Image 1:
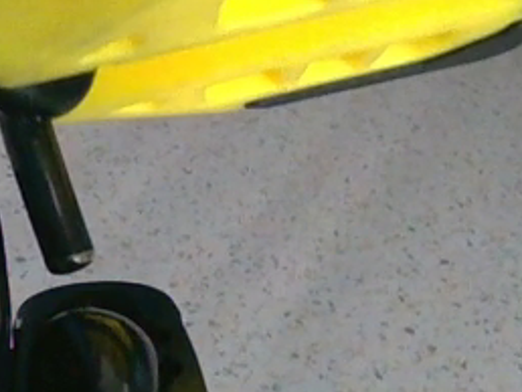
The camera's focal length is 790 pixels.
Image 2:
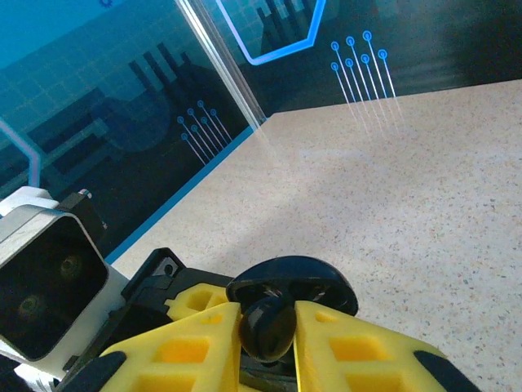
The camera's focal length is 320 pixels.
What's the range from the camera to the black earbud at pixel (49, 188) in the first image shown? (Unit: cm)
8.2 centimeters.

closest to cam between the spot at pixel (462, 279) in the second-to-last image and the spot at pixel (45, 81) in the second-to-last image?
The spot at pixel (45, 81) in the second-to-last image.

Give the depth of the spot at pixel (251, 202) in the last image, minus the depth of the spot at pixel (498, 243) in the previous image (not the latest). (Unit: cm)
22.6 centimeters.

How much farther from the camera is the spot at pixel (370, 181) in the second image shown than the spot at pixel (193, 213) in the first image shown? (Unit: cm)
12.4 centimeters.

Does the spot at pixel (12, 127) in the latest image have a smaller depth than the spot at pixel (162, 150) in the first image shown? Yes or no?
No.

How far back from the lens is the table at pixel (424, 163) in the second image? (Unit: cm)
42.7 centimeters.

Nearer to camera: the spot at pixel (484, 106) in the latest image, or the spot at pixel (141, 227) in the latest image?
The spot at pixel (484, 106) in the latest image.

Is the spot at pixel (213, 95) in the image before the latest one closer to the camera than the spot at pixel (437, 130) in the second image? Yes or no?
Yes.

